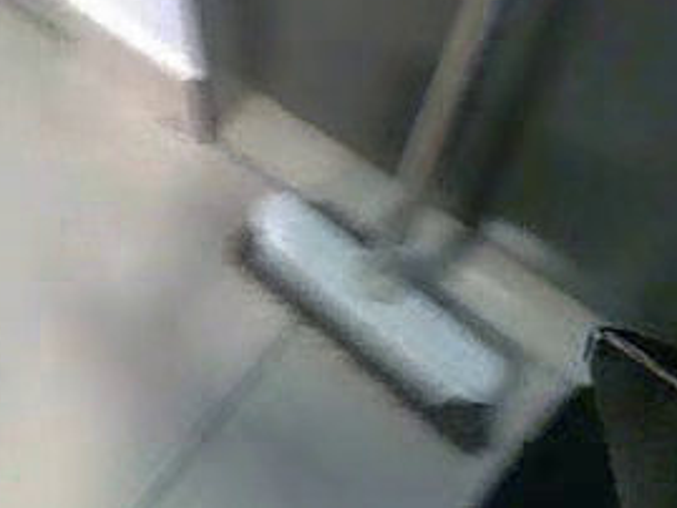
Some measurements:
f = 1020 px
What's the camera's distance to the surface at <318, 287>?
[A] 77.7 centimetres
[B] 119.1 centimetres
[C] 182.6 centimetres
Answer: A
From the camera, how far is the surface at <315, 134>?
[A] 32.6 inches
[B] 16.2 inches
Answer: A
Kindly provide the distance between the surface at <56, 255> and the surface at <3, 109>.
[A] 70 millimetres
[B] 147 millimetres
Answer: B
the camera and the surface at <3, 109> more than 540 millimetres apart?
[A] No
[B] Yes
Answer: B
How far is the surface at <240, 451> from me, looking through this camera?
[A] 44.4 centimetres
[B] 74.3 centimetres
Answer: B
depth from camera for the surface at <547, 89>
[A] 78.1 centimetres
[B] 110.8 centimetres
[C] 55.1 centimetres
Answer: C
